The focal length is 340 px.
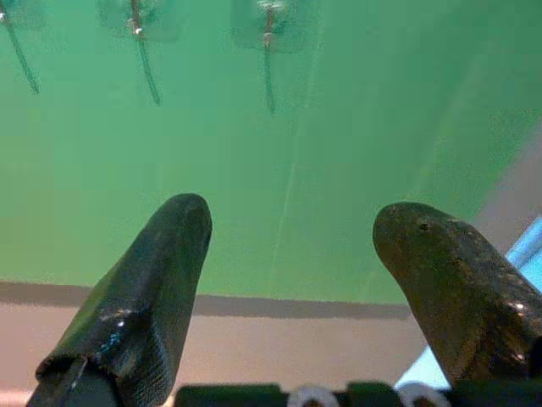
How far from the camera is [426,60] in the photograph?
0.803ft

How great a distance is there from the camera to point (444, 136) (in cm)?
28.0

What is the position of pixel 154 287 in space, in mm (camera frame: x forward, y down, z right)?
(62, 16, -21)

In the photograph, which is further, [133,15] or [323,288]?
[323,288]

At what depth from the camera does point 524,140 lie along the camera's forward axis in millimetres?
283

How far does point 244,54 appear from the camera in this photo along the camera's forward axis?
0.797 ft

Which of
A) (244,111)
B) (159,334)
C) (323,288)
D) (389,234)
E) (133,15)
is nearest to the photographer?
(159,334)

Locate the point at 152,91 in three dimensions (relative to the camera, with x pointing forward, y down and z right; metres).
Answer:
(0.259, -0.081, -0.089)

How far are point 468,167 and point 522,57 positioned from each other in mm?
93

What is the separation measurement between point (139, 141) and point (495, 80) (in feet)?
0.932

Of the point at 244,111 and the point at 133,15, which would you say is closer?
the point at 133,15

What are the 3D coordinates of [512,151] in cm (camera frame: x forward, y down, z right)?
(29.0, -4.0, 21.0)

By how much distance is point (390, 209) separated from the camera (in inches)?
3.82

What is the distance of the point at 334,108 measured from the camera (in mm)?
266

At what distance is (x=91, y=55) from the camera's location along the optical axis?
0.244 metres

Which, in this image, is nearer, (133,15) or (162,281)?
(162,281)

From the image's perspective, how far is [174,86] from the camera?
0.257 m

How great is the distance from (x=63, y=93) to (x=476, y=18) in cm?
30.4

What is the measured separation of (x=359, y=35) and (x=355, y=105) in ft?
0.167

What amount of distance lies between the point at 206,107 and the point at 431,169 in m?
0.201

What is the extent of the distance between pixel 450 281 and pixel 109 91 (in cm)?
26.7

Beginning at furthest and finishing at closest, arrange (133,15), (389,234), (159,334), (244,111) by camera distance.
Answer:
(244,111)
(133,15)
(389,234)
(159,334)

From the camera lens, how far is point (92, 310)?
0.058 m
